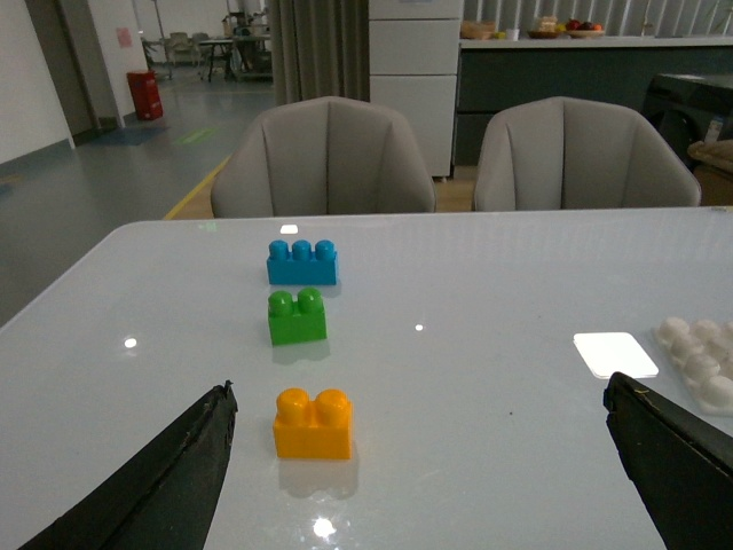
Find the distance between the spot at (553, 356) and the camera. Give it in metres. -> 0.499
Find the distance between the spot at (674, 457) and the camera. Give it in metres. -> 0.079
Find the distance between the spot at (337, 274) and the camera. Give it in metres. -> 0.640
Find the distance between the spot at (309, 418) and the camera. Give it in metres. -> 0.369
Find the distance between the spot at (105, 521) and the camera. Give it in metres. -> 0.063
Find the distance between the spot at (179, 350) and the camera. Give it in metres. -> 0.531
